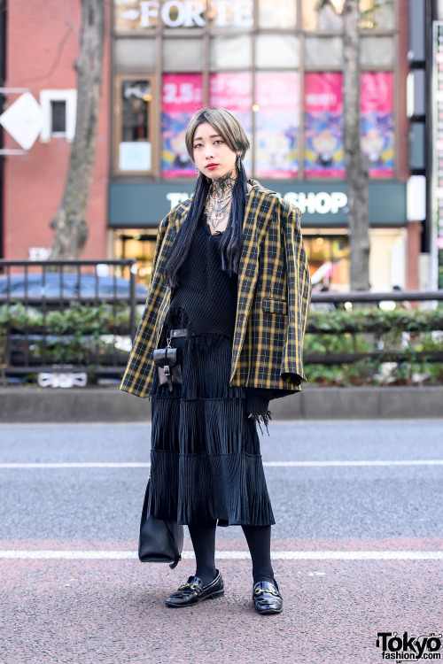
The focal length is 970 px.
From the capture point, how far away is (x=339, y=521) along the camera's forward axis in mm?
5152

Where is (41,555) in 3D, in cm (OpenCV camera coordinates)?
(-83, 103, 449)

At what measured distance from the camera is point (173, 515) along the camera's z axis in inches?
145

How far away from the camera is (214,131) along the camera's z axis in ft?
11.8

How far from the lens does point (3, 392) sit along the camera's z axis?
32.8ft

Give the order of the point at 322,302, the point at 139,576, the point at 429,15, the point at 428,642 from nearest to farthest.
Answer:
the point at 428,642
the point at 139,576
the point at 322,302
the point at 429,15

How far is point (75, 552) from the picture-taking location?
14.9 ft

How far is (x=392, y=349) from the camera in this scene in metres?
10.5

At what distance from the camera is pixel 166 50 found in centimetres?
2420

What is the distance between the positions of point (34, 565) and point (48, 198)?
68.8ft

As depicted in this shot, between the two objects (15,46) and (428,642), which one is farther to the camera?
(15,46)

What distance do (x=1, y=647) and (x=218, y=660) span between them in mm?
727

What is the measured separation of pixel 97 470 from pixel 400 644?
393 centimetres

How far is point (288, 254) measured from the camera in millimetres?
3629

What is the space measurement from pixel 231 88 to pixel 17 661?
22.4 m

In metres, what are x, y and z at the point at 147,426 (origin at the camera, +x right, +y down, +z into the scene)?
(-0.73, 0.93, 9.60)

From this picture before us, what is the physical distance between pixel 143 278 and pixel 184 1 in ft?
23.0

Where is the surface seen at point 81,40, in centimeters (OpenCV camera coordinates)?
(-211, -441, 1466)

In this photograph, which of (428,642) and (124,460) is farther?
(124,460)

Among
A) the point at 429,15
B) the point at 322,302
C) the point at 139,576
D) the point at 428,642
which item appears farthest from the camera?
the point at 429,15

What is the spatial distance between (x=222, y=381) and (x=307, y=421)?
6.36 meters

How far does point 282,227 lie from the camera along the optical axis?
3.68 metres

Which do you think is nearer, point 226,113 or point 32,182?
point 226,113
